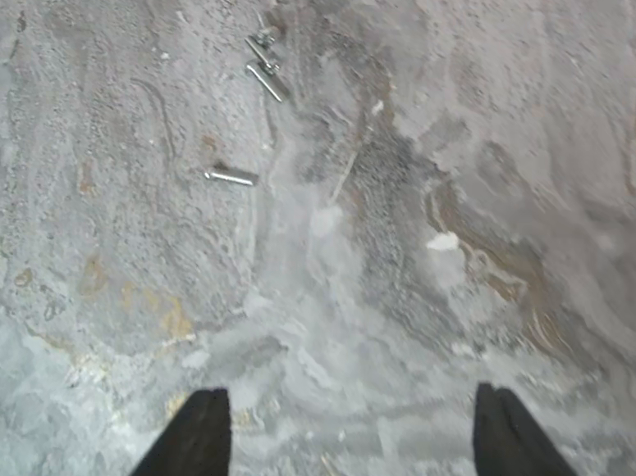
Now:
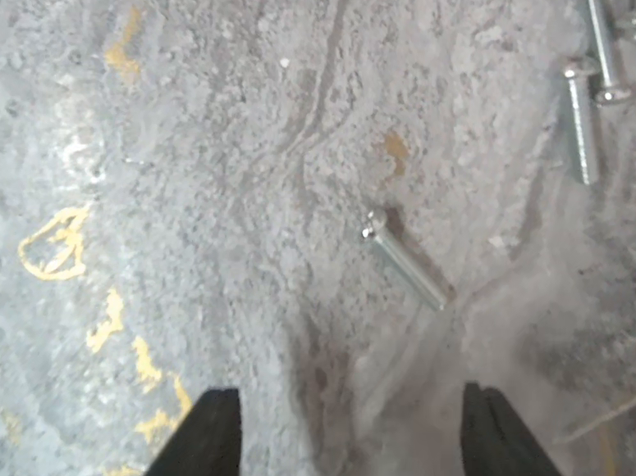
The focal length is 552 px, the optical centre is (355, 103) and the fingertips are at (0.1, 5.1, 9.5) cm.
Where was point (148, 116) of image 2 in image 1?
[106, 199]
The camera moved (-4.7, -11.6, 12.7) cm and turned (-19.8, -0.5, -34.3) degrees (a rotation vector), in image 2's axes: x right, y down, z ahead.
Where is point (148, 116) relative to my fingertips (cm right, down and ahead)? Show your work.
Same point in image 1: (106, 199)
Lens distortion: small
With the camera's turn undone = (106, 199) rotated by (19.8, 0.5, 34.3) degrees = (146, -146)
Parallax in y = -146 − 116 = -262 px
Pixels from centre = -146 − 103 = -249 px
Depth = (focal length × move down − pixels from centre × move ahead) ÷ parallax = (552 × (-11.6) − (-249) × 12.7) ÷ (-262) = (-6403.2 − (-3162.3)) ÷ (-262) = -3240.9 ÷ (-262) = 12.4 cm
Right of the camera = (x − centre x) × depth ÷ focal length = (148 − 355) × 12.4 ÷ 552 = -4.7 cm
Down from the camera = (y − centre y) × depth ÷ focal length = (116 − 103) × 12.4 ÷ 552 = 0.3 cm
From the fingertips = (right, down, depth) − fingertips = (-4.7, 0.3, 12.4) − (0.1, 5.1, 9.5) = (-4.8, -4.8, 2.9) cm
Between the fingers? no
